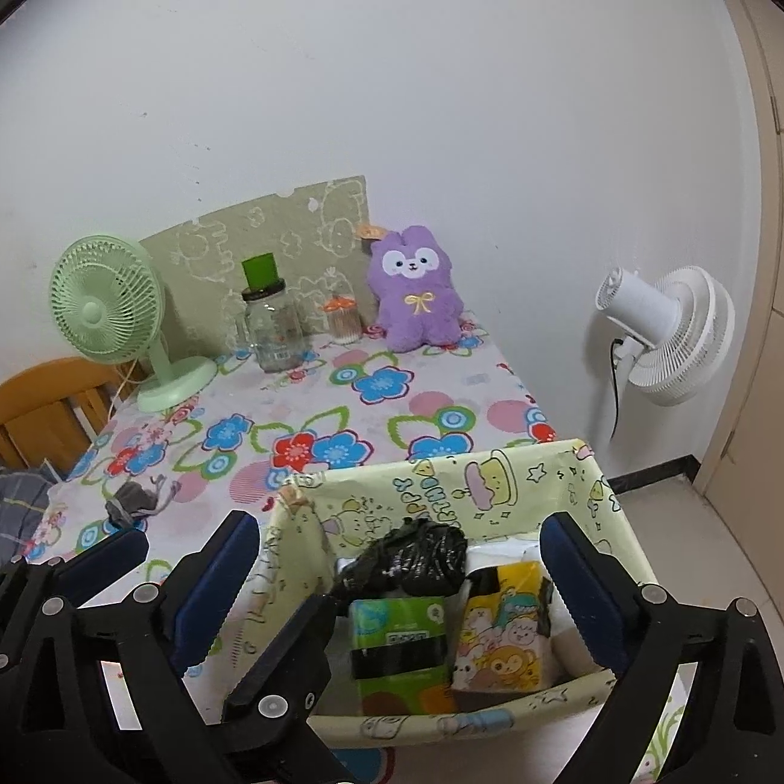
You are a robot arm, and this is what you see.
Query: Suppose the picture is spun 180°: on which side of the green lid does the green desk fan seen at (105, 284) land, left or right?
Result: right
Query: Which side of the white floor fan seen at (678, 322) would I tap, right or left as seen in the image, to move it closer to the green lid?
Result: right
Query: Seen through the front of a slide of this image, which side holds the green desk fan seen at (105, 284), left or right?
Result: left
Query: A puck slides from the white floor fan seen at (678, 322) horizontally toward the left border of the image. Will it go over the image's central vertical line?
Result: yes
